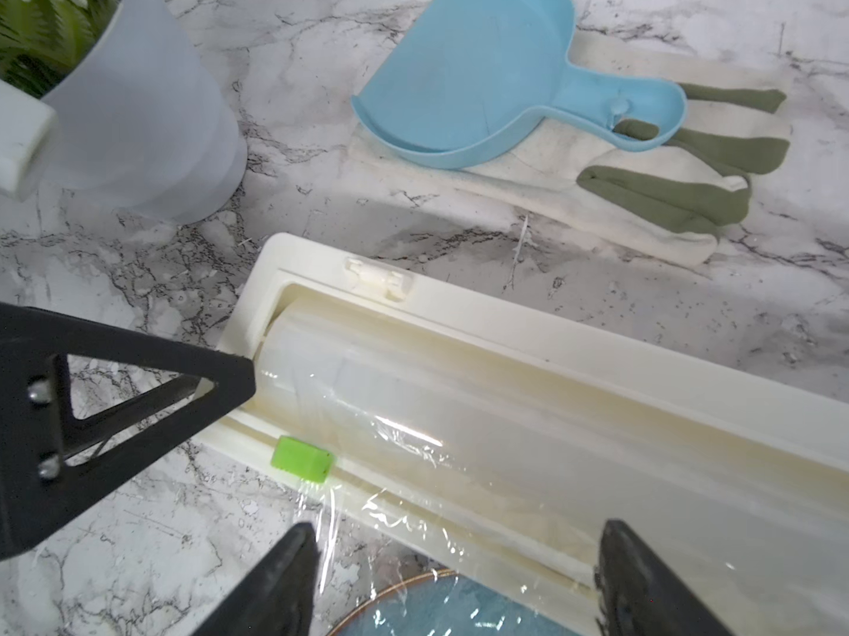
(1) How far past the fingertips, in the pointing direction, is the green slider at (298, 456)? (in inches) Reply in plain English.
Solution: Still 2.0 in.
(2) sideways offset the green slider at (298, 456) vs gripper
(in inches) Reply in plain English.
Solution: For the green slider at (298, 456): 2.3 in to the left.
